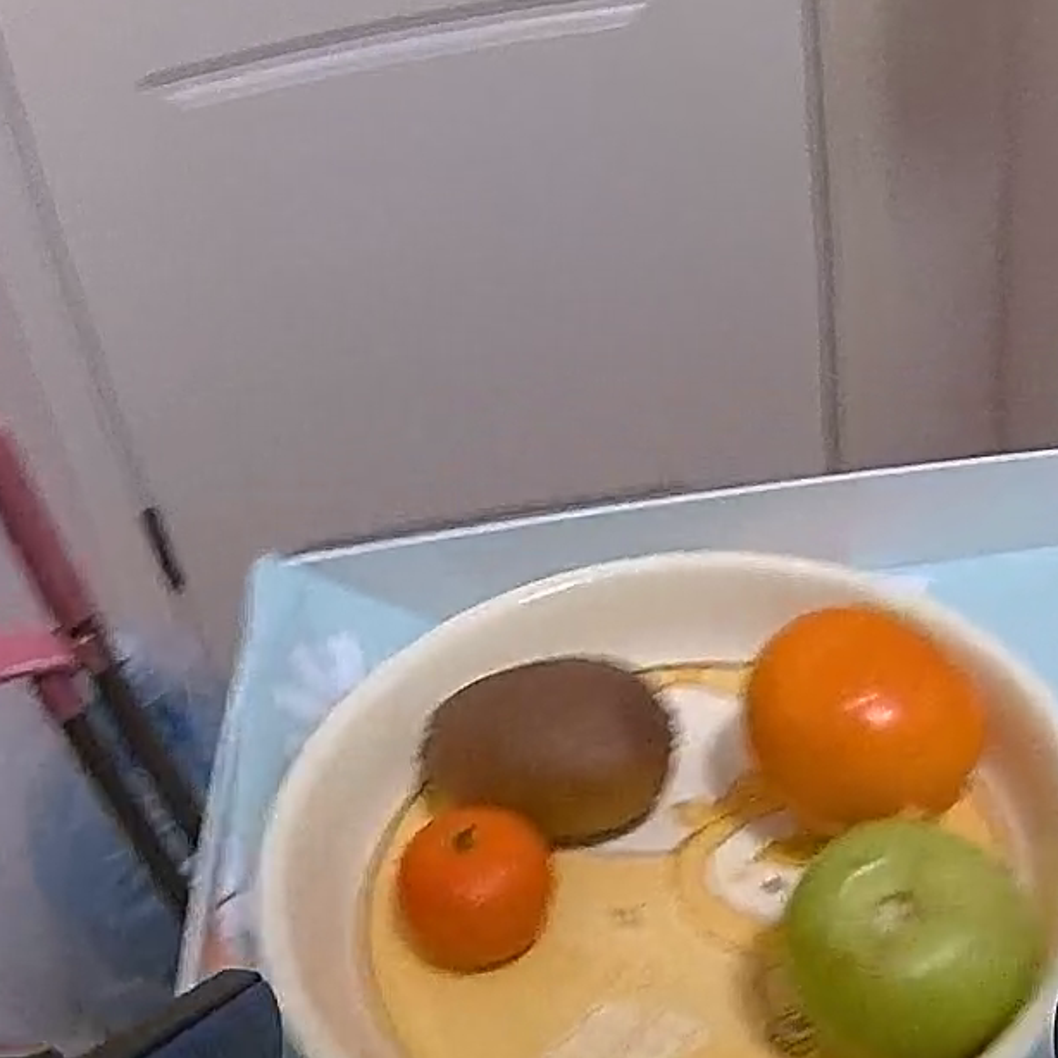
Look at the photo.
Printing this photo line by line beginning at the top, would the kiwi start printing later than the green apple?
no
Would a person facing the camera need to reach to their left to get the cream plate at 338,805?
no
Does the left half of the photo contain less or more of the green apple than the right half?
less
If the picture were rotated 90 degrees clockwise, would the small mandarin at 478,884 appear above or below the green apple?
above
